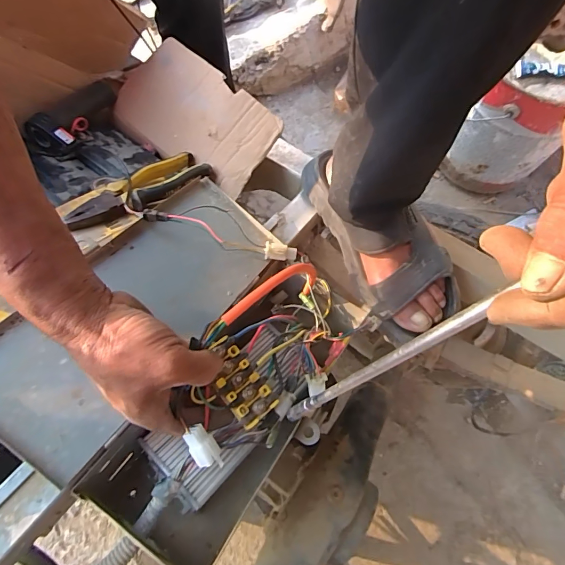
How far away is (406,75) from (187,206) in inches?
10.56

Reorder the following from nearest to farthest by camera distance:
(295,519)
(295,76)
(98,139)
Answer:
(295,519)
(98,139)
(295,76)

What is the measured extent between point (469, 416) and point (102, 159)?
3.071ft

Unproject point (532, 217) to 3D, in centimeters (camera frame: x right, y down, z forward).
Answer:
(67.6, -17.5, 104.0)

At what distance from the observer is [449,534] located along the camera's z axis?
86.8 cm

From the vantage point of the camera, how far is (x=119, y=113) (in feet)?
1.90

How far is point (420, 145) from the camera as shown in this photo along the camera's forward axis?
294mm

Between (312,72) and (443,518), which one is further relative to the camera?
(312,72)

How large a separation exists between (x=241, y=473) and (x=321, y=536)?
0.530 feet

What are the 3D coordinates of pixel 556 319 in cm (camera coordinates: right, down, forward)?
(10.7, 1.4, 15.1)

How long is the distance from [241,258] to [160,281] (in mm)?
90

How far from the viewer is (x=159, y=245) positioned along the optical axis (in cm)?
40.4

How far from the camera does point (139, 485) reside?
1.264 feet

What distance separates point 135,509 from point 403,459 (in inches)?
27.42

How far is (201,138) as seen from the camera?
534 mm

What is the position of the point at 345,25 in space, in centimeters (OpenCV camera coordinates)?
(17.1, -70.0, 105.1)

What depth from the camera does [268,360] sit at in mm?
387

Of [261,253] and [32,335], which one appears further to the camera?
[261,253]

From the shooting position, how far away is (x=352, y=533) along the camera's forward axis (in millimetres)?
489

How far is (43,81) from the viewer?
0.51 m

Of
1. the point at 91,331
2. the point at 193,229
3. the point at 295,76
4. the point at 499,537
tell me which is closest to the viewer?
the point at 91,331

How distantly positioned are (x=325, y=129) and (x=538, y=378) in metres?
0.80

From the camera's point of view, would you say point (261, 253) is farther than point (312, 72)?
No
